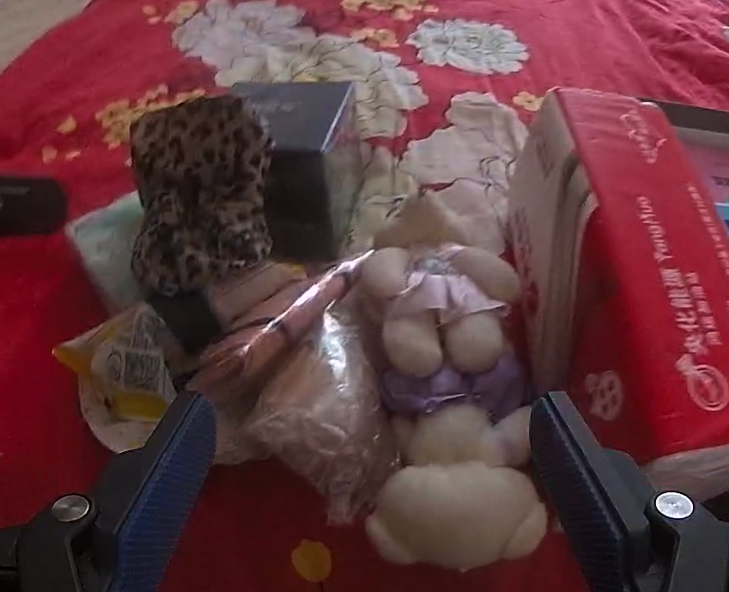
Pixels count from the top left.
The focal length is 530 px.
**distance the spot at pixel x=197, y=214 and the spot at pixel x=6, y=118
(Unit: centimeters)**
28.7 centimeters

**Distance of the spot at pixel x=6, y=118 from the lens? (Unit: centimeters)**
35.4 centimeters

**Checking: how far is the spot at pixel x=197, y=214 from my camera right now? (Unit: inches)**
8.7 inches

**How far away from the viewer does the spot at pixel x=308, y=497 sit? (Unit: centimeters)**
20.1 centimeters

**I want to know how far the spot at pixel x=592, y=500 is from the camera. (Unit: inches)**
3.1 inches

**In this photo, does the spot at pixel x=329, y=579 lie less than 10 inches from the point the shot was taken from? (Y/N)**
Y

